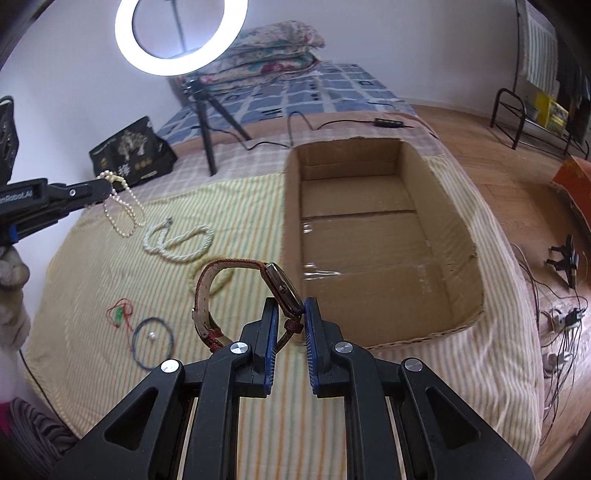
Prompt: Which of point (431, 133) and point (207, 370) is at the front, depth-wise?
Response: Point (207, 370).

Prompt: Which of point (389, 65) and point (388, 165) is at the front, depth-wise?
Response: Point (388, 165).

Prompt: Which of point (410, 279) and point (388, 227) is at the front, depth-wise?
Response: Point (410, 279).

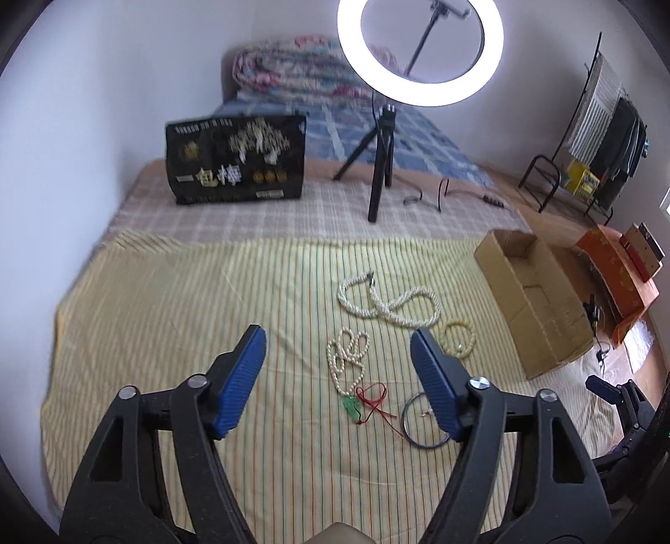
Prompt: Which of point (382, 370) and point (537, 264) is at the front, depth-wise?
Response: Point (382, 370).

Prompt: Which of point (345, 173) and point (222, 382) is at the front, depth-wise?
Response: Point (222, 382).

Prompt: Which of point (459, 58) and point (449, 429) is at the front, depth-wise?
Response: Point (449, 429).

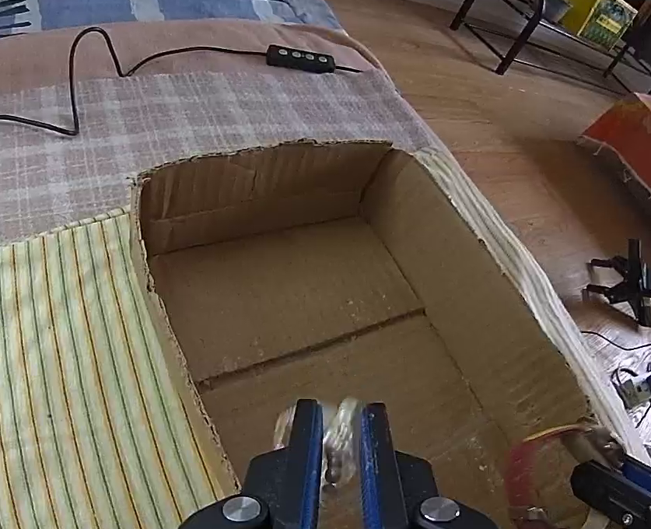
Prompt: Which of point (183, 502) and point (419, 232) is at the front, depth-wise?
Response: Point (183, 502).

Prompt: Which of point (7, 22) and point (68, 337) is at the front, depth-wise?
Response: Point (68, 337).

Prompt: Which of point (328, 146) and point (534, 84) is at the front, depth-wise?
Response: Point (328, 146).

